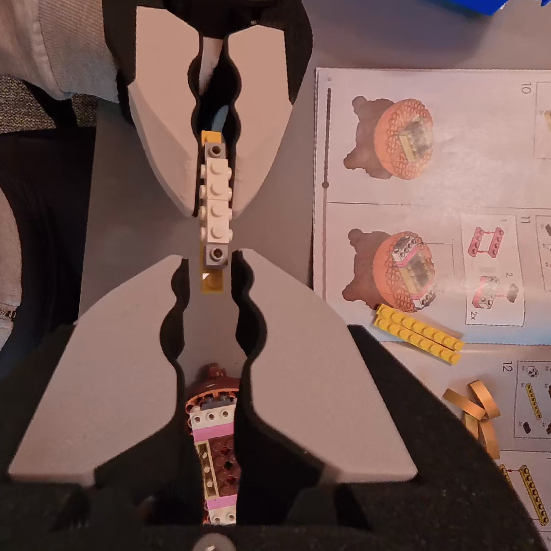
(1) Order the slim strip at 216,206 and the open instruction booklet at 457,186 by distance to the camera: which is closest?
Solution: The slim strip.
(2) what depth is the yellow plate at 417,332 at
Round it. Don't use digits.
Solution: Eleven inches.
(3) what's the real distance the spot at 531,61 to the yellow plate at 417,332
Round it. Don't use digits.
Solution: Eight inches.
